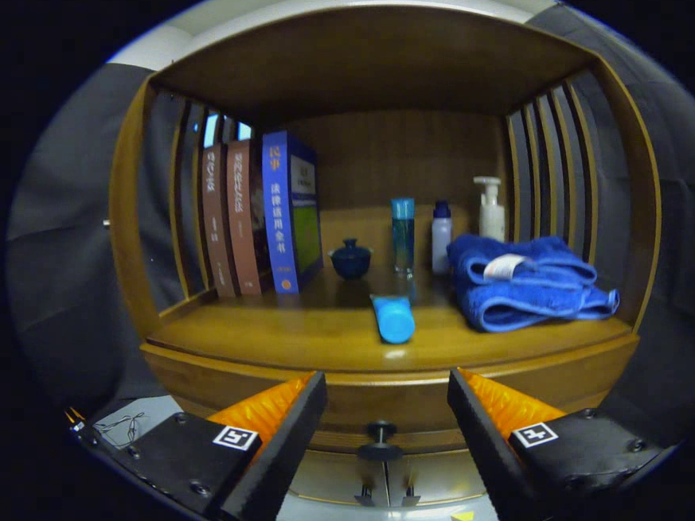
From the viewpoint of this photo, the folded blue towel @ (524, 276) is 20 cm away.
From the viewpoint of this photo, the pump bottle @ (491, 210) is 36 cm away.
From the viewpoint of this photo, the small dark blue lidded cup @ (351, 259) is 39 cm away.
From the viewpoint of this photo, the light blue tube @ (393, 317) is 20 cm away.
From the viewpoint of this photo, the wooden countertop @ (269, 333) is 24 cm away.
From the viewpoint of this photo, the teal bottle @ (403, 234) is 39 cm away.
